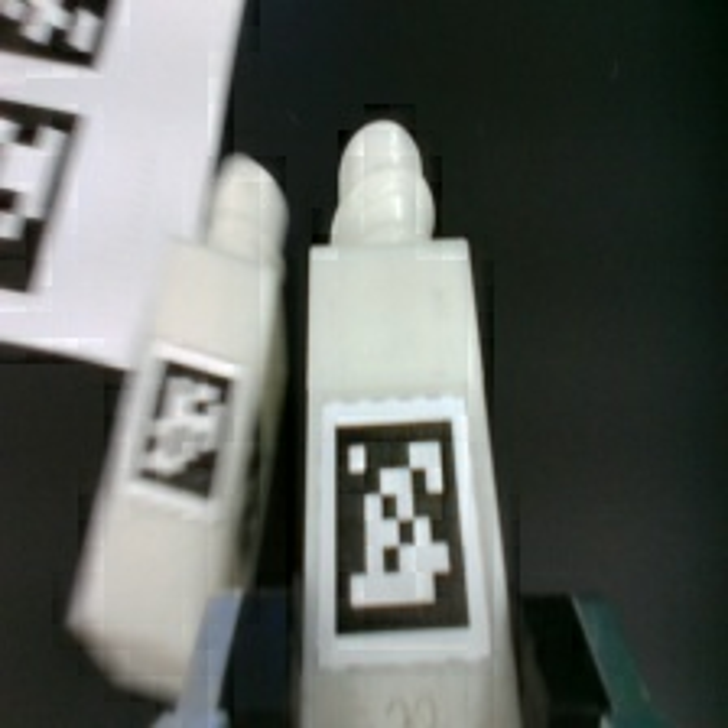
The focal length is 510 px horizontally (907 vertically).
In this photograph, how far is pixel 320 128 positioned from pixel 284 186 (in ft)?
0.07

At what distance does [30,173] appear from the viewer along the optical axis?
18.1 centimetres

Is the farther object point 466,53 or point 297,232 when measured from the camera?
point 466,53

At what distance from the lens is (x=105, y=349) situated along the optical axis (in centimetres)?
16.2

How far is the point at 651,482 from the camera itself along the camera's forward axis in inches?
6.52

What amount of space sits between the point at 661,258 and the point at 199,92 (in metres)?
0.18

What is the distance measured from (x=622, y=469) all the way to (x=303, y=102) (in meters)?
0.14

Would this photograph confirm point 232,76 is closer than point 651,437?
No

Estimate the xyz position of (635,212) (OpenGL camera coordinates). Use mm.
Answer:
(104, 32, -201)

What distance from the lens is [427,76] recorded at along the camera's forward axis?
0.21 meters

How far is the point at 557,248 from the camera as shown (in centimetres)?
19.2

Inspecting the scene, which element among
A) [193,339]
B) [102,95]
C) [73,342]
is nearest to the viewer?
[193,339]

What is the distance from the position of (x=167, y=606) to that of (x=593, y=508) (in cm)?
12.4

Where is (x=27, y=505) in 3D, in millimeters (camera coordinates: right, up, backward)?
(-97, -23, -146)

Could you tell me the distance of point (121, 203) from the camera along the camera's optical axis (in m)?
0.18

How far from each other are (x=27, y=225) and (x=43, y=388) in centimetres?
3.9

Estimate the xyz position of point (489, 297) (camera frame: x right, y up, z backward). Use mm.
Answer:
(43, 12, -182)

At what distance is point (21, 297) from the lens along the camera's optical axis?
6.53 inches

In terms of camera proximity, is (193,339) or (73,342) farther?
(73,342)

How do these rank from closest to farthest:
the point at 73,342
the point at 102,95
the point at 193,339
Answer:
the point at 193,339
the point at 73,342
the point at 102,95

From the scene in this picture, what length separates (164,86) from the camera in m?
0.20

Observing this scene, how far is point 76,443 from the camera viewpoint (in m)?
0.15

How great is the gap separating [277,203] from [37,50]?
0.378 feet
